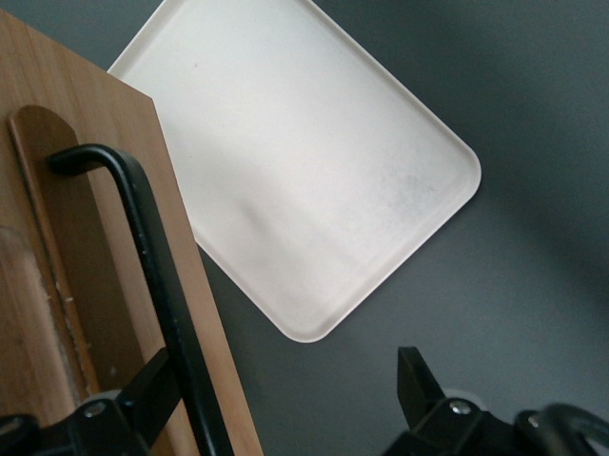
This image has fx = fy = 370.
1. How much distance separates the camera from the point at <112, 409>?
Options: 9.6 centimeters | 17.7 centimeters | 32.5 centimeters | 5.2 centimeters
9.6 centimeters
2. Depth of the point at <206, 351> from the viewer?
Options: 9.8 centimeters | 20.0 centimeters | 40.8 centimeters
20.0 centimeters
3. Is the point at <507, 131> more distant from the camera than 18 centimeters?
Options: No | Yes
Yes
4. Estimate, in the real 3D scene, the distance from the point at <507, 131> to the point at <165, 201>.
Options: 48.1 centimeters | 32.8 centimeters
32.8 centimeters
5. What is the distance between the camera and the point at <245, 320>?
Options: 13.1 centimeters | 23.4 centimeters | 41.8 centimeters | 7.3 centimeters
41.8 centimeters
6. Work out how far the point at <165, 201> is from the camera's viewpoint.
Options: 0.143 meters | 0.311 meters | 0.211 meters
0.211 meters
